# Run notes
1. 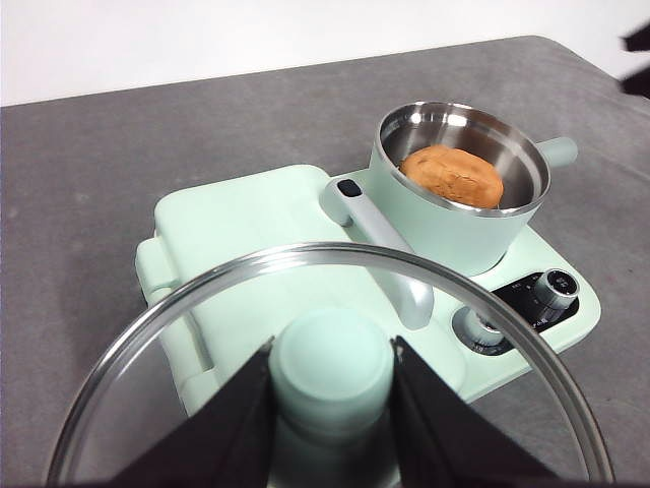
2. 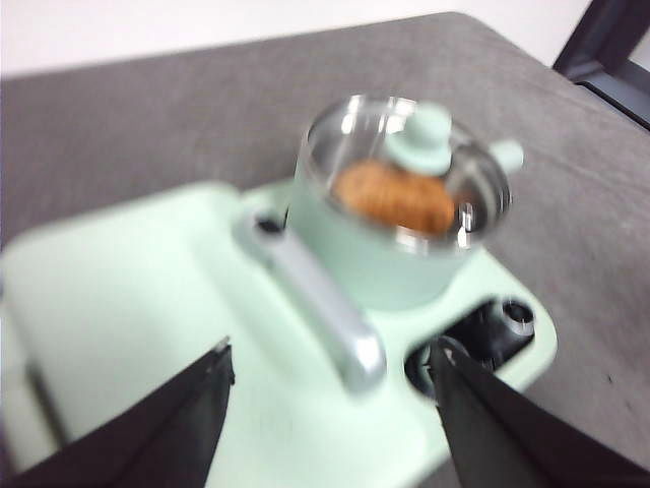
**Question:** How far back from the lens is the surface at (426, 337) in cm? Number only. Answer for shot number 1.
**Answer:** 33.4

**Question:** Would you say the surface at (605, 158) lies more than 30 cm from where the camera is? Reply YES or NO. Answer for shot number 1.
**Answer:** YES

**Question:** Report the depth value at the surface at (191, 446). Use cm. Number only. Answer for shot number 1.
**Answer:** 7.6

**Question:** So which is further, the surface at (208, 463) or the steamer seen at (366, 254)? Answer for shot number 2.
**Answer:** steamer seen at (366, 254)

